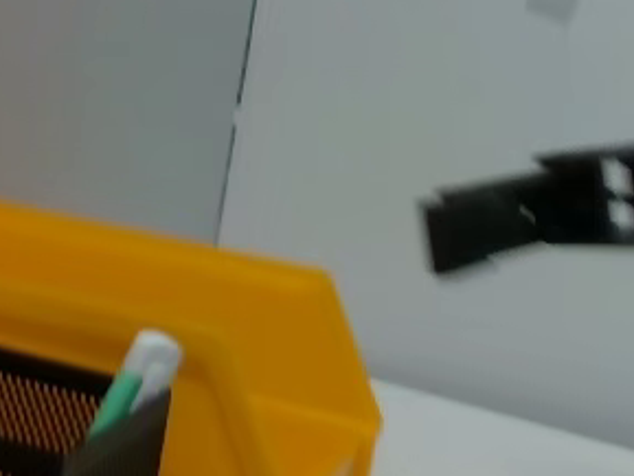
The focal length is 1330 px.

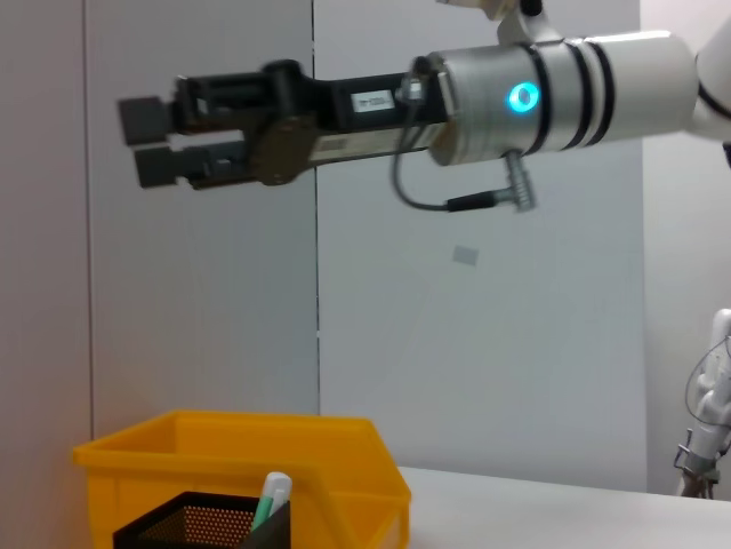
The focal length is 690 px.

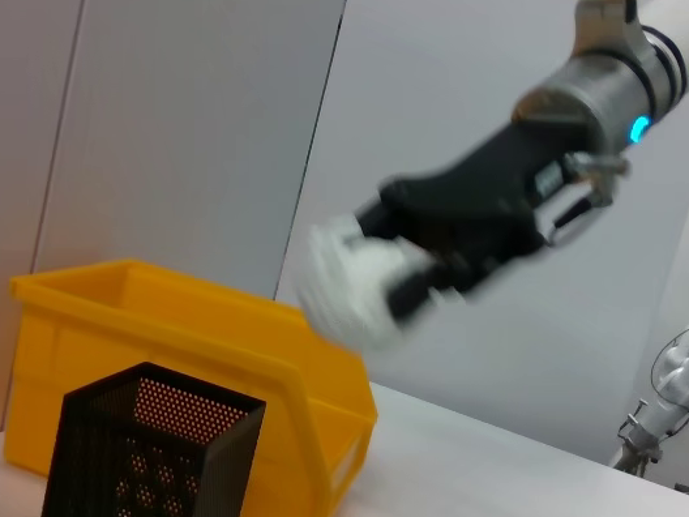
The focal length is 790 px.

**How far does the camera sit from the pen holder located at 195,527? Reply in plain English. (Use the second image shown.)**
The pen holder located at 195,527 lies at roughly 434 mm from the camera.

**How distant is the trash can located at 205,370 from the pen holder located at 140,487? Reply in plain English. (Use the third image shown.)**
The actual distance between the pen holder located at 140,487 and the trash can located at 205,370 is close to 115 mm.

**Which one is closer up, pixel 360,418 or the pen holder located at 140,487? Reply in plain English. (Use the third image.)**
Measured from the camera, the closer of pixel 360,418 and the pen holder located at 140,487 is the pen holder located at 140,487.

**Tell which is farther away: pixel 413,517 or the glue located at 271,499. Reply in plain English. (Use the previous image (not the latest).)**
Out of pixel 413,517 and the glue located at 271,499, the one further from the camera is pixel 413,517.

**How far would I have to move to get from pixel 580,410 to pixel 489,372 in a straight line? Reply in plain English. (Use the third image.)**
Taking depth into account, pixel 580,410 and pixel 489,372 are 101 mm apart.

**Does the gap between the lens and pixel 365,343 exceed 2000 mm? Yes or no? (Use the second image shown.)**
no

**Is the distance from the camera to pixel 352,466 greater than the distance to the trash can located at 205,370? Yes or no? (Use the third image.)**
yes

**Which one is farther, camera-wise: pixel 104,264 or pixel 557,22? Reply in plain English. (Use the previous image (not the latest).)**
From the camera's viewpoint, the farther of pixel 104,264 and pixel 557,22 is pixel 557,22.

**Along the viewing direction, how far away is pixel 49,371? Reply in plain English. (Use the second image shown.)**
The depth of pixel 49,371 is 521 mm.

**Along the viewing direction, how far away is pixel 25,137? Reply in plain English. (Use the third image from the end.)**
The range from the camera to pixel 25,137 is 686 mm.

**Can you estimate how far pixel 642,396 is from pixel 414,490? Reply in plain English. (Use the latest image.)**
distance from pixel 414,490 to pixel 642,396 is roughly 1813 mm

